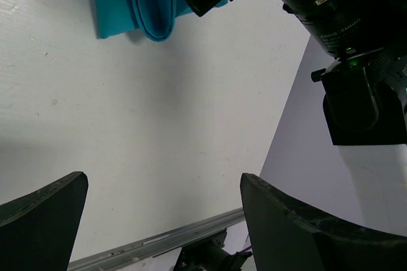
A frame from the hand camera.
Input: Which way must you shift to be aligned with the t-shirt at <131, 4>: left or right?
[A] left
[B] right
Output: A
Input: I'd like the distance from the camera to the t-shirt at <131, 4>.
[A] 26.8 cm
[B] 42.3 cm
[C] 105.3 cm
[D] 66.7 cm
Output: A
